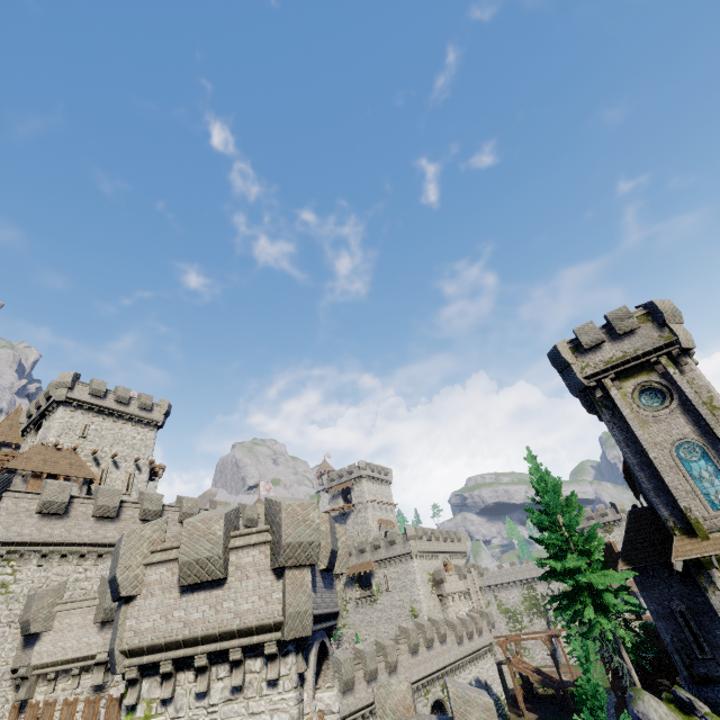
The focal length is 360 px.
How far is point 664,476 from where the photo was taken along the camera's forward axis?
20781 mm

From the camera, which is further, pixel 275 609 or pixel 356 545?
pixel 356 545

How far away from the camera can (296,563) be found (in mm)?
10906

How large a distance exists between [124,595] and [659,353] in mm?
30037

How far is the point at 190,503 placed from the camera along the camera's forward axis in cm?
2903

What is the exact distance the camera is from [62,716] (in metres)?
15.1

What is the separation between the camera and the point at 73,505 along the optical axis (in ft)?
76.8

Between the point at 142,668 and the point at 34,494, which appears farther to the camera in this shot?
the point at 34,494

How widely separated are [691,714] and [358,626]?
1936 inches

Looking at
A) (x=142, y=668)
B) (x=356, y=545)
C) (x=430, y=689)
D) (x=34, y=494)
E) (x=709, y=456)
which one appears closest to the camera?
(x=142, y=668)

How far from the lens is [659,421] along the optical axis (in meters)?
22.2

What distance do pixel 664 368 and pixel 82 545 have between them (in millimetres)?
38804

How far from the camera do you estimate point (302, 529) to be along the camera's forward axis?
11.3 metres

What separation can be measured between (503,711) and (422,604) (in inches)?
543

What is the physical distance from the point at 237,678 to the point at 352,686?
74.2ft

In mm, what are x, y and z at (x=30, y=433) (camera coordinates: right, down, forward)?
(-35763, 8008, 39125)

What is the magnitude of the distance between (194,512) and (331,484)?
5004 cm

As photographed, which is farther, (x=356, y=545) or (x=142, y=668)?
(x=356, y=545)

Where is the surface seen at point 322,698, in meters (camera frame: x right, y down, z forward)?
(-1.31, 11.72, 12.48)

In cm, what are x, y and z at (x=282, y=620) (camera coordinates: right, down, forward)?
(-217, 732, 1012)

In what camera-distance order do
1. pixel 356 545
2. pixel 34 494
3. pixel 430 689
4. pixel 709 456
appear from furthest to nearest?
pixel 356 545 > pixel 430 689 > pixel 34 494 > pixel 709 456

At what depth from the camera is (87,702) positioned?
14344 mm

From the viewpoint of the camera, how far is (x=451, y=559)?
63750 mm
